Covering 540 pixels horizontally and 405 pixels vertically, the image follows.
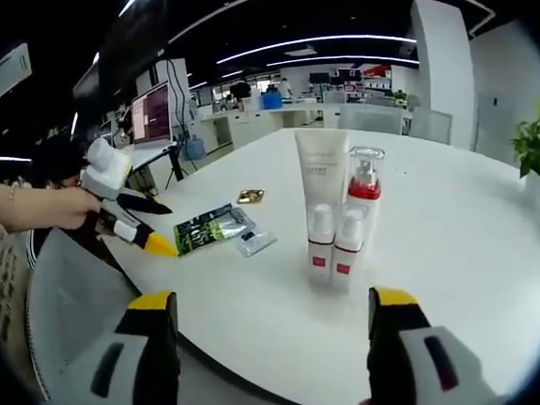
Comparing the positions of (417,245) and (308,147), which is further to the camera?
(417,245)

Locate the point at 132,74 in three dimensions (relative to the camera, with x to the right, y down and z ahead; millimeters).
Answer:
(-468, -436, 442)

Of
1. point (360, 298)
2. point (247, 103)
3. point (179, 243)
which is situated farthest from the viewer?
point (247, 103)

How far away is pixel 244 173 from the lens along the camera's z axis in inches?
24.63

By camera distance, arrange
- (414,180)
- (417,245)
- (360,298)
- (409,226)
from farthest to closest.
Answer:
1. (414,180)
2. (409,226)
3. (417,245)
4. (360,298)

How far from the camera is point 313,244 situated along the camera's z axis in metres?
0.207

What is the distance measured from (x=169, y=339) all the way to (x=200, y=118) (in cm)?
396.6

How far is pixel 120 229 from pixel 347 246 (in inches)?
10.97

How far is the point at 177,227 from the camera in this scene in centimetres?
40.6

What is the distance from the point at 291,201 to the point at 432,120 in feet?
5.988

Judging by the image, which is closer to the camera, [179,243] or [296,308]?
[296,308]

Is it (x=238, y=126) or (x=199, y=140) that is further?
(x=199, y=140)

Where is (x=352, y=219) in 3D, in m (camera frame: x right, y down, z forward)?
(0.078, 0.016, 0.174)

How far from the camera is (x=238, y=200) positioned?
18.76 inches

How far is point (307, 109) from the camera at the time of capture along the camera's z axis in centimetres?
241.6

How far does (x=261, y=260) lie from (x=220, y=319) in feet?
0.377

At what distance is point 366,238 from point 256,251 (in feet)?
0.575

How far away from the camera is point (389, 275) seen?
0.229m

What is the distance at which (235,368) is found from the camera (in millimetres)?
156

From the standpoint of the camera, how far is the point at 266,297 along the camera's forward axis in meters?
0.240

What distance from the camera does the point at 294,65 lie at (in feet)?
15.684

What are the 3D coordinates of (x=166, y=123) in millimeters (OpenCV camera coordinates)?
(-364, -279, 588)

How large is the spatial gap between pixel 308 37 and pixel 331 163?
16.769 ft
